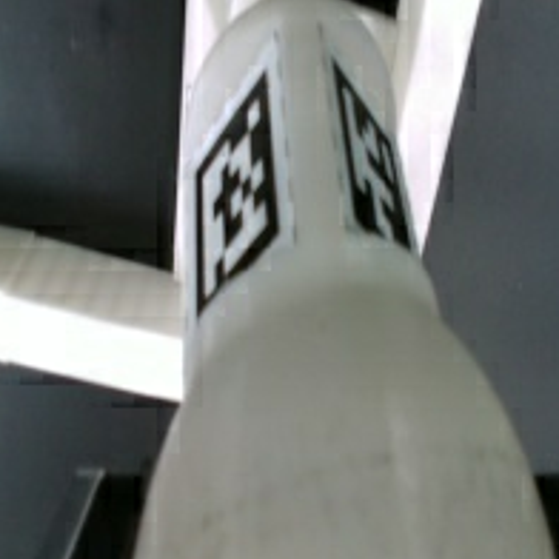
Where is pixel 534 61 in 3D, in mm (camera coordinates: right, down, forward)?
(115, -55, 198)

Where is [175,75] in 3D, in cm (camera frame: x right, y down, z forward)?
(-4.5, -5.0, 19.8)

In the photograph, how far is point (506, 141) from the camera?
0.209 m

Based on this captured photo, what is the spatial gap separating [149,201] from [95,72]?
0.127 feet

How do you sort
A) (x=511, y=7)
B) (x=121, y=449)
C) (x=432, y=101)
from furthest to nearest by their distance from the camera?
(x=121, y=449), (x=511, y=7), (x=432, y=101)

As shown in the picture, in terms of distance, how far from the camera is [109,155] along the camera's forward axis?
0.682ft

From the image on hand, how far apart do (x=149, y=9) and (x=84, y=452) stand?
0.479 ft

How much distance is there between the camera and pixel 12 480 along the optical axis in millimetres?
263

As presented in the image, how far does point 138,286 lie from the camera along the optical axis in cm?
21.4

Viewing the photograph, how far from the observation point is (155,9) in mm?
190

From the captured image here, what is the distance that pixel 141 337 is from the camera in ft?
0.659

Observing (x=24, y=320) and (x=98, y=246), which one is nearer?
(x=24, y=320)

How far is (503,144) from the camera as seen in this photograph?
0.209 meters

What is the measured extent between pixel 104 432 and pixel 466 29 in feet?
0.698

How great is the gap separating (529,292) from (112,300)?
0.682 ft

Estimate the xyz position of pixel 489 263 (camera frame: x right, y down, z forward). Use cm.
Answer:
(10.8, -0.5, 22.8)

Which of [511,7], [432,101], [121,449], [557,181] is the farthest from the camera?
[121,449]

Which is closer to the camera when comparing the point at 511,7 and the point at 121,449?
the point at 511,7

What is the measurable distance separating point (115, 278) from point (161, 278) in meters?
0.020

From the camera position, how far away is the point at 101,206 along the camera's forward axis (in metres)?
0.215

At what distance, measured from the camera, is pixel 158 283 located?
219 mm

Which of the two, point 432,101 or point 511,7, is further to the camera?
point 511,7
